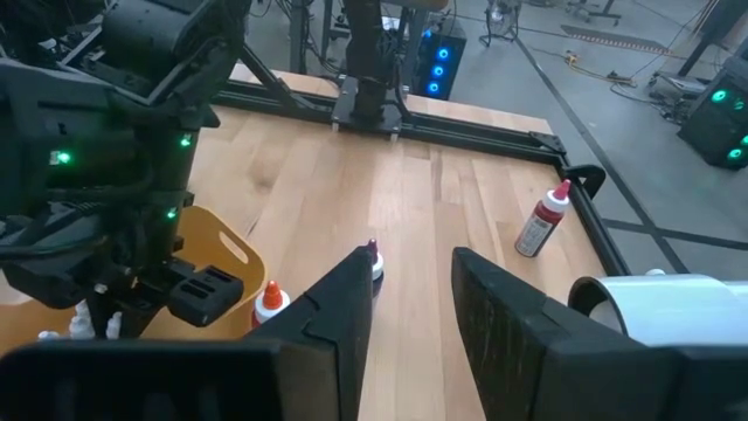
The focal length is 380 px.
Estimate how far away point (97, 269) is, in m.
0.243
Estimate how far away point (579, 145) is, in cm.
270.3
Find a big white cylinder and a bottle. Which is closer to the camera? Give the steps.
Big white cylinder: at (666, 309), depth ≈ 29.3 cm
Bottle: at (552, 206), depth ≈ 47.3 cm
Comparison: 29.3 < 47.3
Answer: big white cylinder
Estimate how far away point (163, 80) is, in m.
0.231
